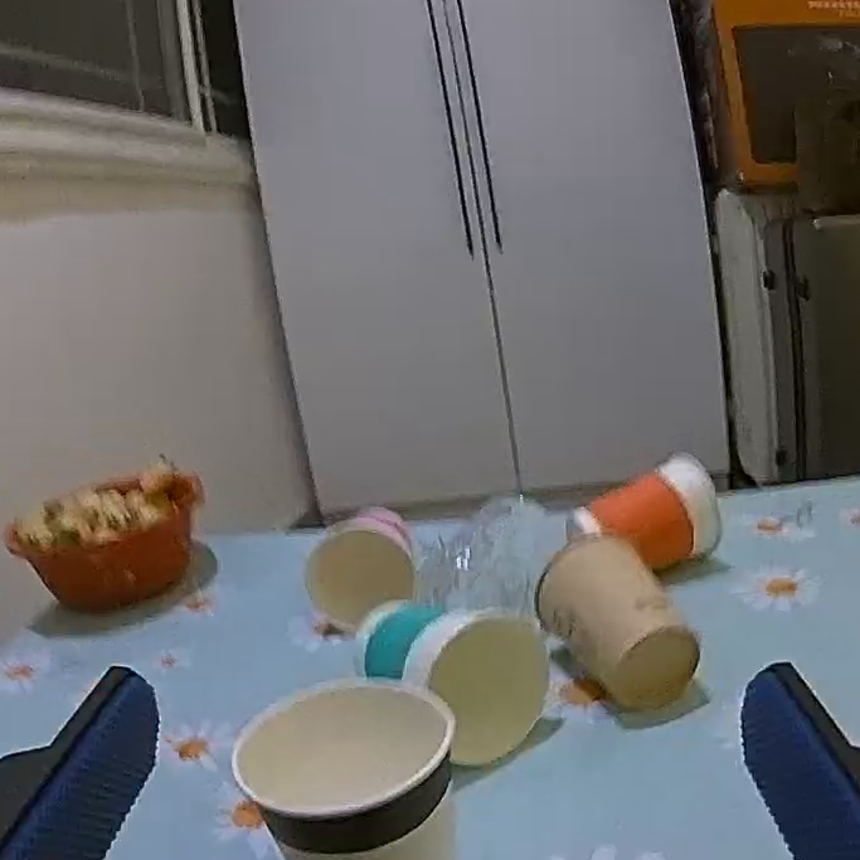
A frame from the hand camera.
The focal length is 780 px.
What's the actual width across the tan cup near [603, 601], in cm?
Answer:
Somewhere near 5.7 cm.
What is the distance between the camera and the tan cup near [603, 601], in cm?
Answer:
I'd estimate 38.8 cm.
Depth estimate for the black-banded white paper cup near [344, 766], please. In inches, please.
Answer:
It's about 9.6 in away.
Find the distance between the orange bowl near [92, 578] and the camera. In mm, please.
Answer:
Its depth is about 569 mm.
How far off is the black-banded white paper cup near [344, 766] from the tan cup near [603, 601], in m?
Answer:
Somewhere around 0.186 m.
